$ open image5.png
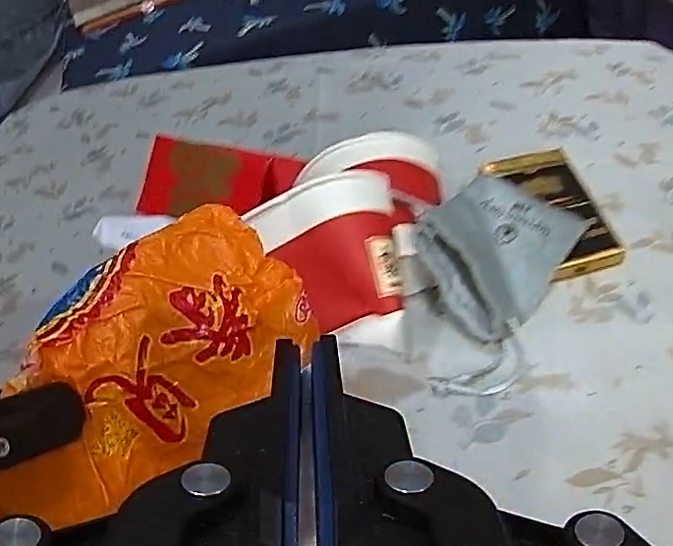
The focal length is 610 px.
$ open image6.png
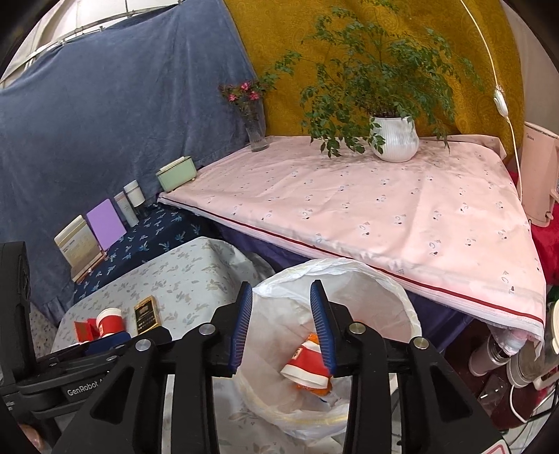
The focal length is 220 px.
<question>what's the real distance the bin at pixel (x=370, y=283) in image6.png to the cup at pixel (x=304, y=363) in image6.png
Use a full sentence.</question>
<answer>The distance of the bin at pixel (x=370, y=283) in image6.png from the cup at pixel (x=304, y=363) in image6.png is about 19.8 cm.</answer>
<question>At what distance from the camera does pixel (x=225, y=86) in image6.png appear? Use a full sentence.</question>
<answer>The distance from the camera to pixel (x=225, y=86) in image6.png is 95.8 cm.</answer>
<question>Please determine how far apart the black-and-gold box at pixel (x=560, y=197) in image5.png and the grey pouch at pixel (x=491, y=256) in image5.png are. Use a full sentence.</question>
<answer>A straight line from the black-and-gold box at pixel (x=560, y=197) in image5.png to the grey pouch at pixel (x=491, y=256) in image5.png would be 6.1 cm long.</answer>
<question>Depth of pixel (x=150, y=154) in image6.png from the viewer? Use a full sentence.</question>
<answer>From where the picture was taken, pixel (x=150, y=154) in image6.png is about 91.6 cm away.</answer>
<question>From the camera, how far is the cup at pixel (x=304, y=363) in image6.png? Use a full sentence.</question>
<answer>Along the camera's viewing axis, the cup at pixel (x=304, y=363) in image6.png is 35.5 cm out.</answer>
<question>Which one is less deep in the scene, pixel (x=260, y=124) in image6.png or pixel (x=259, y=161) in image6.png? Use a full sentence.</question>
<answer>Comparing pixel (x=260, y=124) in image6.png with pixel (x=259, y=161) in image6.png, the nearer to the camera is pixel (x=259, y=161) in image6.png.</answer>
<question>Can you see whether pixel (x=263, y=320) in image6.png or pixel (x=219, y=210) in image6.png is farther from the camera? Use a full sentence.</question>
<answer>Comparing how far pixel (x=263, y=320) in image6.png and pixel (x=219, y=210) in image6.png are from the camera, the farther is pixel (x=219, y=210) in image6.png.</answer>
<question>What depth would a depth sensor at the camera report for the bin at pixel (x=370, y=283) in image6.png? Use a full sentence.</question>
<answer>The z-distance from the camera to the bin at pixel (x=370, y=283) in image6.png is 30.6 cm.</answer>
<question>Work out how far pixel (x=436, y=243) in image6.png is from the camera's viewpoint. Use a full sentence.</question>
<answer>Looking through the camera, pixel (x=436, y=243) in image6.png is about 27.2 cm away.</answer>
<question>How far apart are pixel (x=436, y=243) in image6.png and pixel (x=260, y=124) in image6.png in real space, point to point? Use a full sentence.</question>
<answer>Between pixel (x=436, y=243) in image6.png and pixel (x=260, y=124) in image6.png, the distance is 107.9 cm.</answer>
